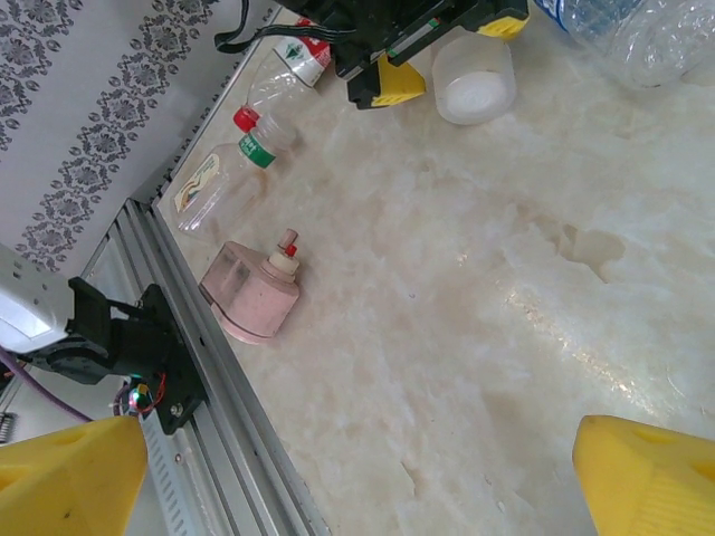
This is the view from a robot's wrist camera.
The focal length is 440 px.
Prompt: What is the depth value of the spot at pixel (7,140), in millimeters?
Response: 585 mm

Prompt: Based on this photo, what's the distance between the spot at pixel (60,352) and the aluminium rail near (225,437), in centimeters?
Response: 17.3 cm

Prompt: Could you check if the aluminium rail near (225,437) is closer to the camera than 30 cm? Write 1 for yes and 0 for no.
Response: 0

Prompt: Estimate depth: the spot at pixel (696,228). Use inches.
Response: 9.6 in

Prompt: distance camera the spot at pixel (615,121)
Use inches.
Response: 11.2 in

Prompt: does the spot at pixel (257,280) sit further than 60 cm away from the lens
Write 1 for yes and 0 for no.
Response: 0

